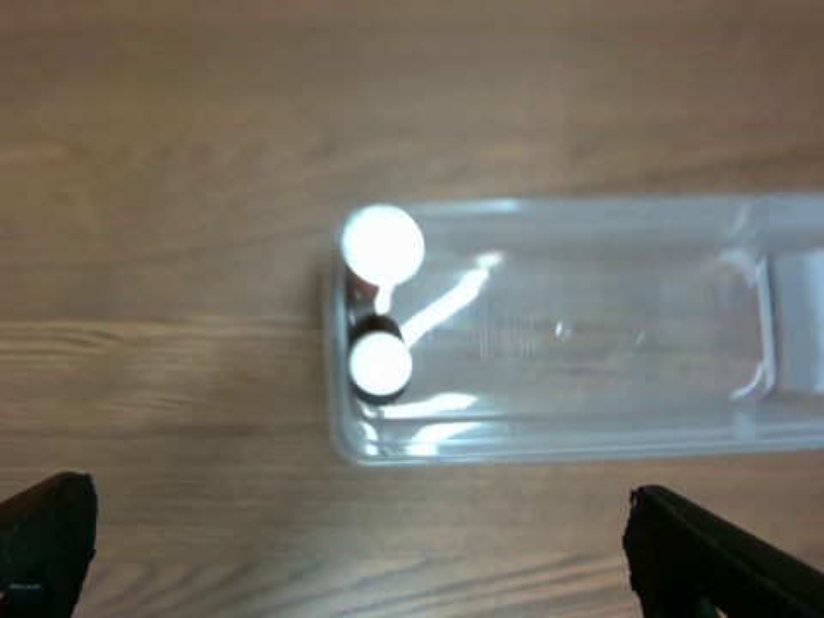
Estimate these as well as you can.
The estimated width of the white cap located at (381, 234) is 3.5 cm.
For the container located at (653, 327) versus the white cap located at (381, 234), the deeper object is the container.
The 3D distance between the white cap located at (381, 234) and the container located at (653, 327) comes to 24.9 cm.
